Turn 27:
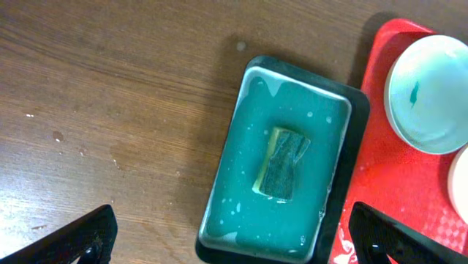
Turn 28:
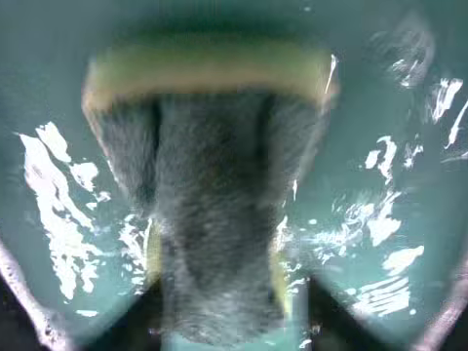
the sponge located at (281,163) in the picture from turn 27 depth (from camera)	329 millimetres.
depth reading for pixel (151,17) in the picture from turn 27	313 millimetres.
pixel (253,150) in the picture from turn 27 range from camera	335 millimetres.
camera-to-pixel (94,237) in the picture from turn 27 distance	81 millimetres.
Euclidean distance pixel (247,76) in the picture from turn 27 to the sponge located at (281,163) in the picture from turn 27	128 millimetres.
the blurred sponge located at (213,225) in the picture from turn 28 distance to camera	77 millimetres.
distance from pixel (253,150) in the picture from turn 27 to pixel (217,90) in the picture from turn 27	97 millimetres.
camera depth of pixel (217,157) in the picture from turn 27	333 millimetres.
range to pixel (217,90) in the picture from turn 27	331 millimetres.
